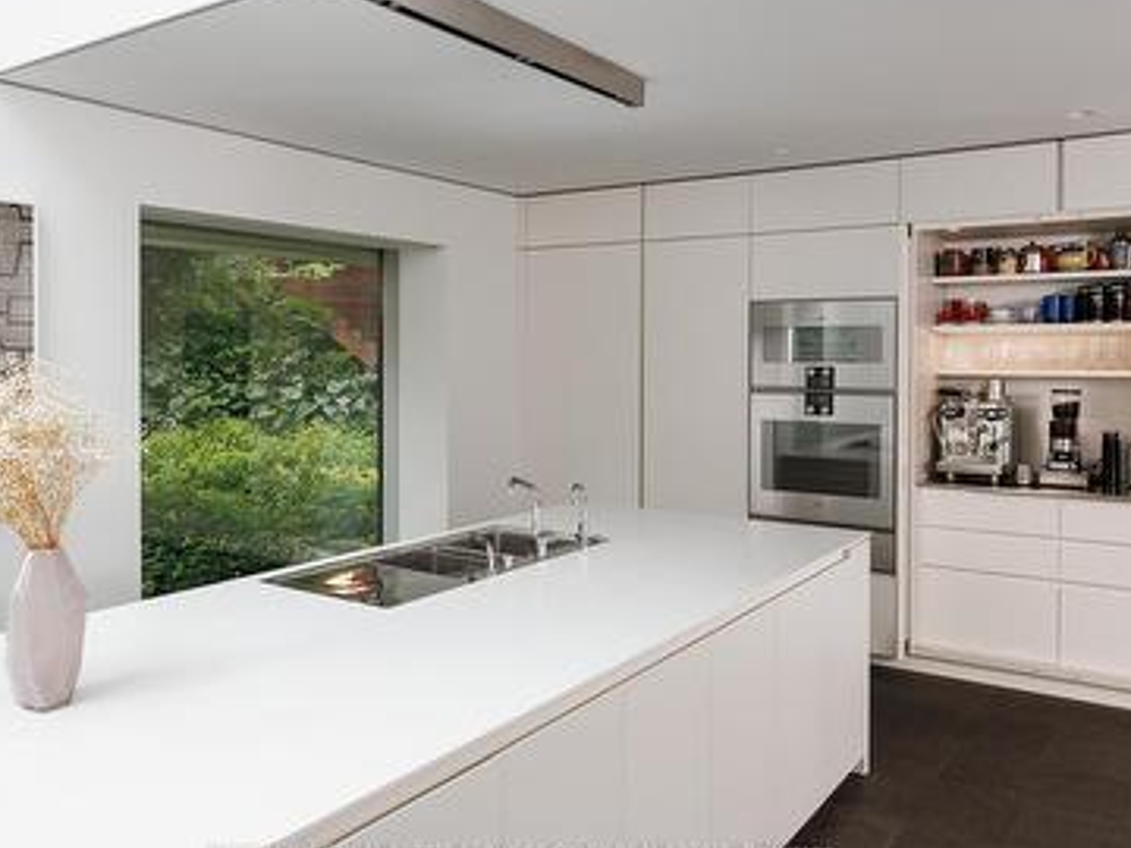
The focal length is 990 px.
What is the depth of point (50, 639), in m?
1.729
